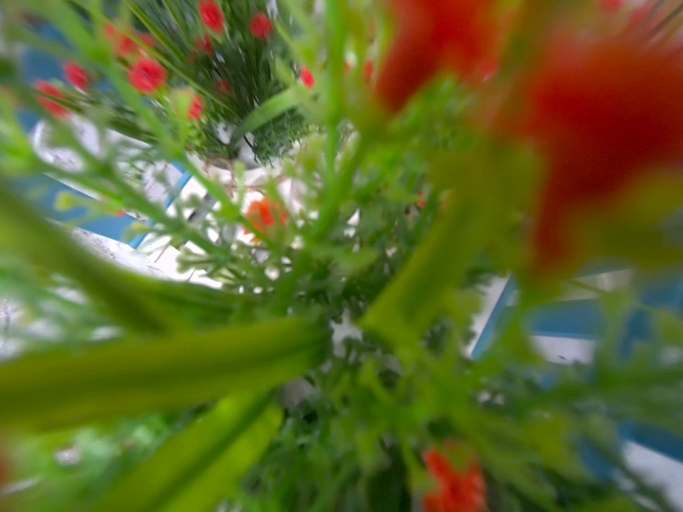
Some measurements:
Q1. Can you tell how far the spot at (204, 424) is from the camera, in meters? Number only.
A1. 0.054

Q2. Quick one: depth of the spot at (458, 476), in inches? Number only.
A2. 2.7

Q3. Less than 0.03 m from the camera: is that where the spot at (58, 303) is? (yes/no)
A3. no

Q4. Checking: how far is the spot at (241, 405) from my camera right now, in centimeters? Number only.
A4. 4.9

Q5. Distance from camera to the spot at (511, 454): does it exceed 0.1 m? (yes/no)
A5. no

